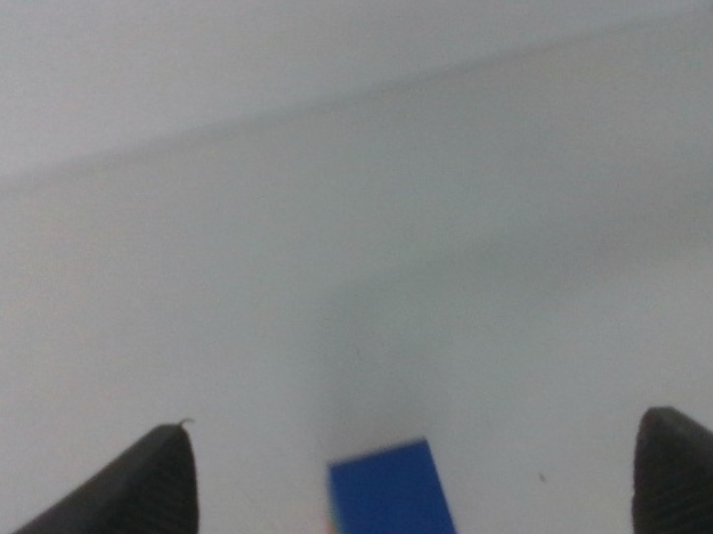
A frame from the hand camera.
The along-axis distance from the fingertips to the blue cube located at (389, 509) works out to 17 centimetres.
